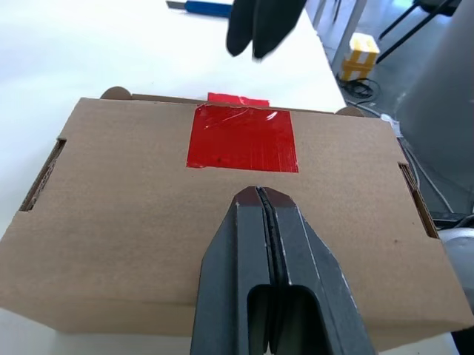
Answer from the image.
**Question:** Width across the red tape at 243,139, please.
**Answer:** 4.5 cm

**Question:** what is distance of the red tape at 243,139 to the camera
**Answer:** 12.8 cm

